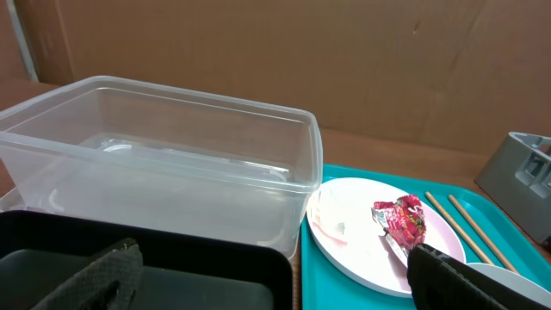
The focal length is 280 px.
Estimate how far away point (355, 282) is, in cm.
28.6
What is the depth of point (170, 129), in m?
0.419
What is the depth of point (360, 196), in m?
0.397
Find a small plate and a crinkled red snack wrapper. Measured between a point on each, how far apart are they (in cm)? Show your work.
Small plate: pixel (362, 257), depth ≈ 30.9 cm
Crinkled red snack wrapper: pixel (400, 215), depth ≈ 34.1 cm
Offset in the image plane ≈ 6.8 cm
Depth offset = 34.1 − 30.9 = 3.2 cm
Straight-line distance = √(offset in the image plane² + depth offset²) = √(6.8² + 3.2²) = 7.5 cm
